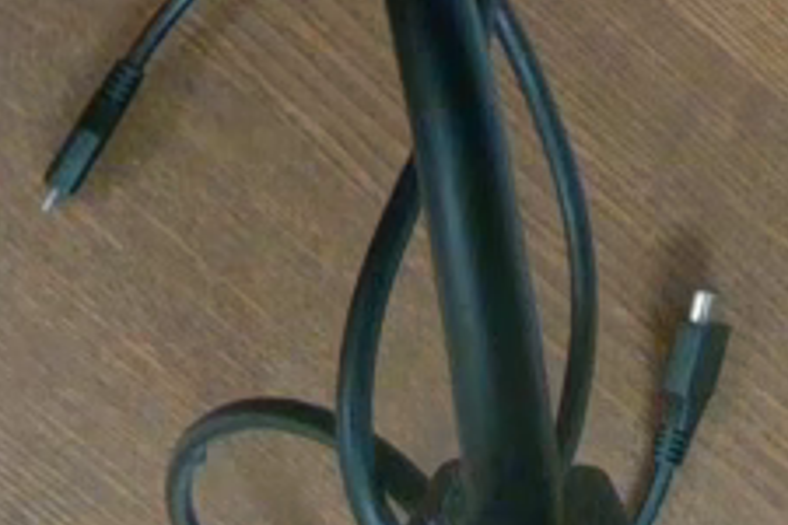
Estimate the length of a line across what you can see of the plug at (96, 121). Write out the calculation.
Real size ≈ 4.7 cm
Endpoints: (46, 207), (132, 63)
Size in pixels = √((132 - 46)² + (207 - 63)²) = 168 px
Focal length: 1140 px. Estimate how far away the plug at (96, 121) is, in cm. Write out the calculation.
Distance from the camera = focal length × real size / size in pixels = 1140 × 4.7 / 168 = 31.9 cm
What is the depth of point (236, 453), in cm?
32.0
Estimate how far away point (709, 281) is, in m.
0.347
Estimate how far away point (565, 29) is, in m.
0.348
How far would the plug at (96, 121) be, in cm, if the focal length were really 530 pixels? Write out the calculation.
Distance from the camera = focal length × real size / size in pixels = 530 × 4.7 / 168 = 14.8 cm
